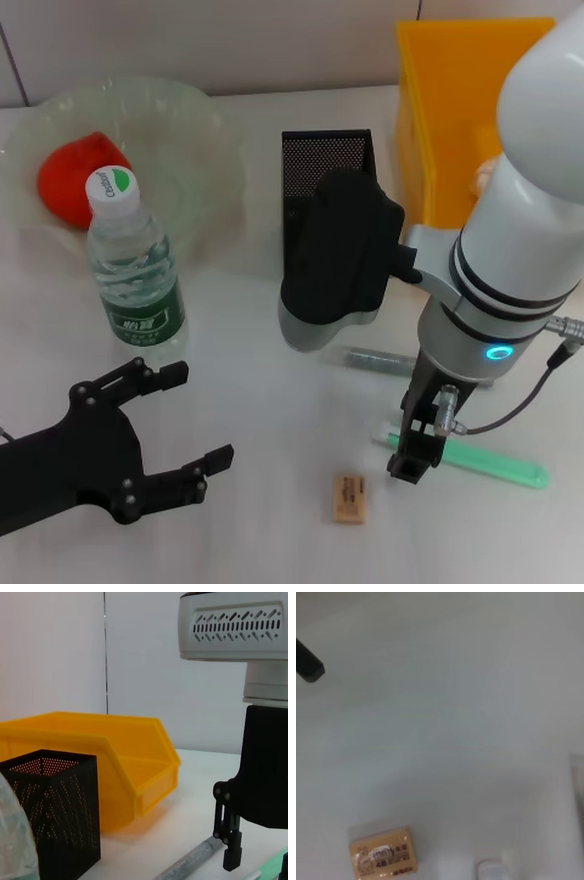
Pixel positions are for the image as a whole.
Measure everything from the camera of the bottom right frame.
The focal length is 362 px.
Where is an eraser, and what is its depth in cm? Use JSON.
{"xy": [383, 860], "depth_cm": 18.5}
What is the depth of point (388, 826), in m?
0.199
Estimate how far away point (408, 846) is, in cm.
18.6
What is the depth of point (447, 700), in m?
0.208
